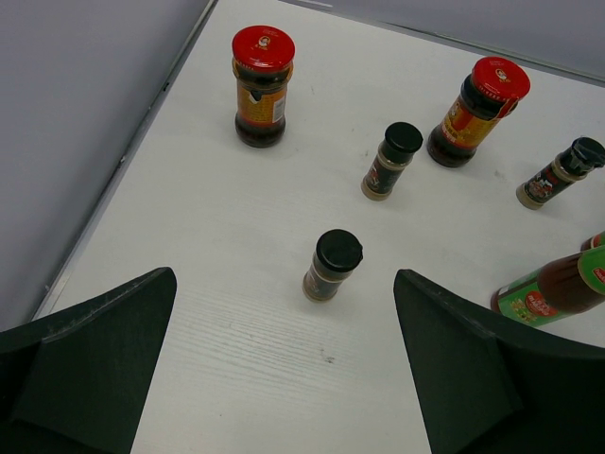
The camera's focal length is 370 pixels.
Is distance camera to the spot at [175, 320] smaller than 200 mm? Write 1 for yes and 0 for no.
0
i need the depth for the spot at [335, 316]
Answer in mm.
401 mm
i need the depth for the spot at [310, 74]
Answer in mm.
563 mm
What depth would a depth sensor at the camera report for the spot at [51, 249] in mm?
411 mm
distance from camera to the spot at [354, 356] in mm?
385 mm
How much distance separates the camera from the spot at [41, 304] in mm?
401 mm
